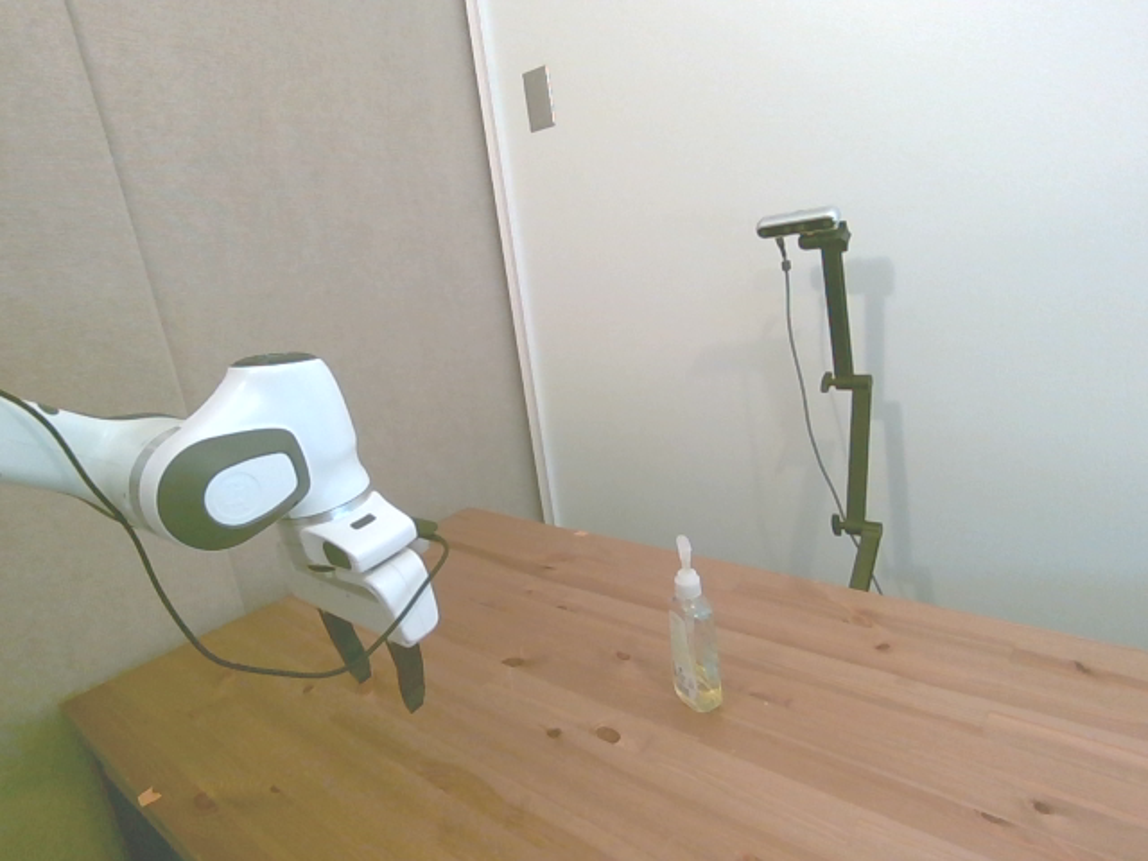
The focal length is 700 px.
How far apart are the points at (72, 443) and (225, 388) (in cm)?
11.9
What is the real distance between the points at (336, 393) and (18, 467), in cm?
22.6
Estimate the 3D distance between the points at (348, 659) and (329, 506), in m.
0.206
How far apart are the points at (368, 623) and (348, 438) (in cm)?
16.9
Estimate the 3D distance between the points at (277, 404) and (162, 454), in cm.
8.7
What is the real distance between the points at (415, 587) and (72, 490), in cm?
27.4
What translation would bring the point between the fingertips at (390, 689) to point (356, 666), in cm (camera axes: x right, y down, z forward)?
-3.9, -1.8, 1.5
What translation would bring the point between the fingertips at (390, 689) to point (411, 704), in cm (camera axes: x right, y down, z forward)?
3.1, -0.1, -3.9
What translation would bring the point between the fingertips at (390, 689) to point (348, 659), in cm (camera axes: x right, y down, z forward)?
-4.4, -2.8, 0.8
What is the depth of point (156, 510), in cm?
50.3
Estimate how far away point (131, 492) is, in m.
0.526
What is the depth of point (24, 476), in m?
0.515
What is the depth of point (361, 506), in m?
0.612
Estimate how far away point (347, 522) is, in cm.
59.8
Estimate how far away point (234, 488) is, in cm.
51.3
